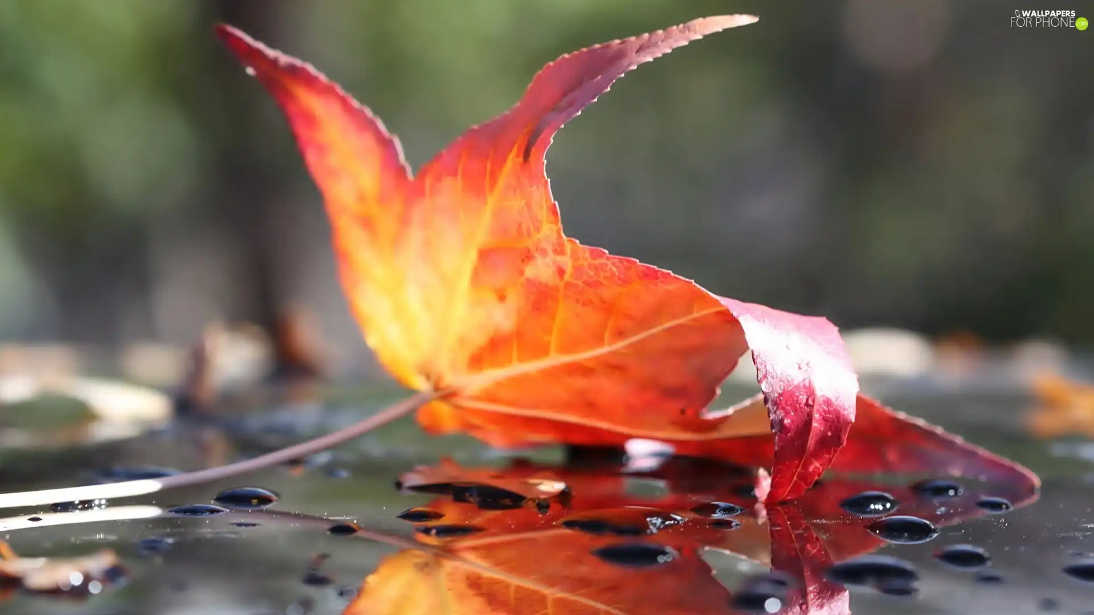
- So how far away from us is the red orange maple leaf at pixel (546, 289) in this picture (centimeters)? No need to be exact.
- I'd estimate 17 centimeters.
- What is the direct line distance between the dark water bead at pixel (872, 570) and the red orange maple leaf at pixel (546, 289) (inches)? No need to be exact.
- Just about 2 inches.
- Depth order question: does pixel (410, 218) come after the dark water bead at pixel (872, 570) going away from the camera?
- yes
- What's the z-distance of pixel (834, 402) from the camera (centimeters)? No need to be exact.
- 15 centimeters from the camera.
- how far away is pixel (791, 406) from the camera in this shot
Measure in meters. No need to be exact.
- I'd say 0.15 meters.
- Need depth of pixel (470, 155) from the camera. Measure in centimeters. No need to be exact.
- Estimated at 17 centimeters.
